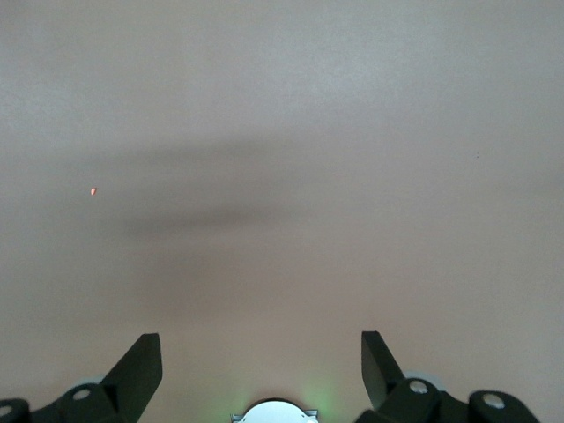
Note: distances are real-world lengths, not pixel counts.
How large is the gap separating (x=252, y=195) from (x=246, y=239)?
82 mm

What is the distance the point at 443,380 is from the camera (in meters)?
0.710

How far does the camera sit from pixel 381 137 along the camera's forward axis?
21.96 inches

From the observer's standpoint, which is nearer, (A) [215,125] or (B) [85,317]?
(A) [215,125]

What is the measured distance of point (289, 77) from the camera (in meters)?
0.528

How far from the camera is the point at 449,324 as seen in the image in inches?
26.31

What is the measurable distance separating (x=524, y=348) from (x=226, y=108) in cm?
74.5

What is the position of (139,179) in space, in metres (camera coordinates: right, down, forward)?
(-0.245, -0.057, 0.575)

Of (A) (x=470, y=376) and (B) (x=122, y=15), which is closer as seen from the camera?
(B) (x=122, y=15)

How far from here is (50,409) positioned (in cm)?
10.4

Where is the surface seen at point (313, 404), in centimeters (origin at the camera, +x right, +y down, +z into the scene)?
(6.2, 41.3, 72.8)

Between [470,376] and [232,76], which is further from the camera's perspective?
[470,376]

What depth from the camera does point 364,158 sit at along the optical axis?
1.862 feet

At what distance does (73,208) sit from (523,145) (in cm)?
77.4

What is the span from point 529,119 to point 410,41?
237mm

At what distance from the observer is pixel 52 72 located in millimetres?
523

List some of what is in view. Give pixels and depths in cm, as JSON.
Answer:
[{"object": "tiny orange crumb", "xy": [92, 190], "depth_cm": 58.0}]

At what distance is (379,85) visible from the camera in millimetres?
533
